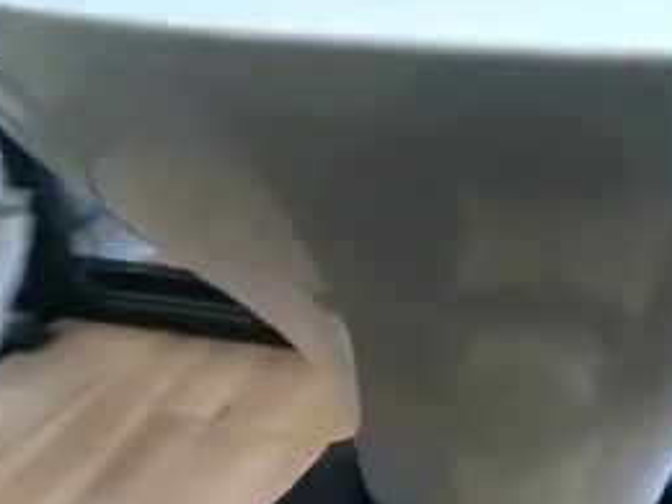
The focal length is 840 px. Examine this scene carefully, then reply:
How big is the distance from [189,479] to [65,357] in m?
0.200

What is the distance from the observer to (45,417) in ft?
1.929

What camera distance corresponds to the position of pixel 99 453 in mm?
545

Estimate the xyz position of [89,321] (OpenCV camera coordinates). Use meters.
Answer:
(-0.202, 0.060, 0.715)

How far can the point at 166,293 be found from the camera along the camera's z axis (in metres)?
0.707

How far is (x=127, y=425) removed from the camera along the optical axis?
1.885 feet

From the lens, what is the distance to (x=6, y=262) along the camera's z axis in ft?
2.164

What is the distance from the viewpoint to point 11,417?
23.25 inches

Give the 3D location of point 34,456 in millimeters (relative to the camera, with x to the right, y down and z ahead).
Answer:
(-191, 132, 547)

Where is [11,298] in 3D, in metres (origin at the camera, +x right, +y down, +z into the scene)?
(-0.248, 0.038, 0.675)

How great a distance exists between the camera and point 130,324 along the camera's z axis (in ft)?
2.304

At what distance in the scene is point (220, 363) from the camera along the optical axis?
2.117 feet

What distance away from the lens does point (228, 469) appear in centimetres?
52.1

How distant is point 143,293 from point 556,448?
66.5 centimetres
